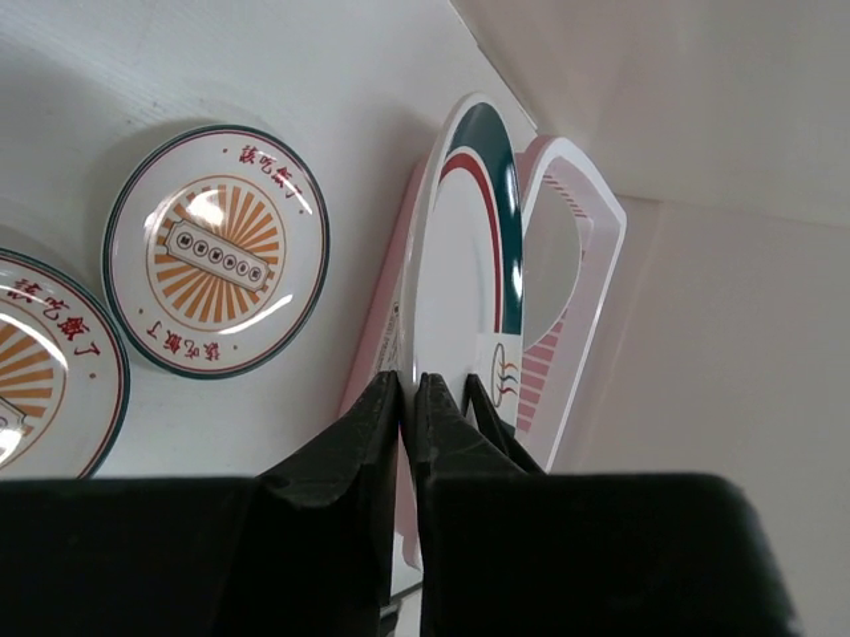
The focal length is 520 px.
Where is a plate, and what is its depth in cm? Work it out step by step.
Location: (217, 242)
Endpoints: (159, 366), (273, 138)
Apparent span = √((273 − 159)² + (366 − 138)²) = 255 px
Physical span ≈ 17.2 cm
Depth = focal length × physical span ÷ apparent span = 520 × 17.2 ÷ 255 = 35.1 cm
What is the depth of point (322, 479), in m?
0.07
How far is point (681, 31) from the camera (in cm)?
44.2
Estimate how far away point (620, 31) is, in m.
0.47
